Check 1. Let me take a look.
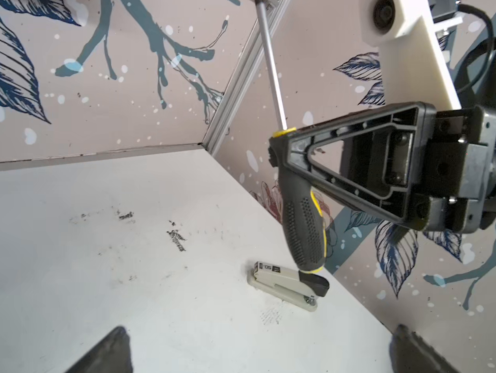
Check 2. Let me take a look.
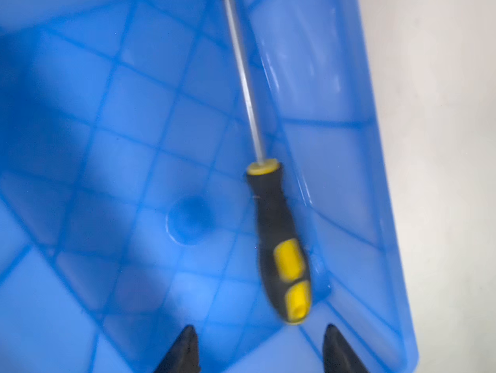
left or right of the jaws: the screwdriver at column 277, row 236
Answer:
Right.
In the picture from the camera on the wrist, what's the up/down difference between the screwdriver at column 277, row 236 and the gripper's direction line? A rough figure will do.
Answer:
1 cm up.
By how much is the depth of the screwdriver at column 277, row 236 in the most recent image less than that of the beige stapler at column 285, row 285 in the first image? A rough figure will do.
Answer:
36 cm.
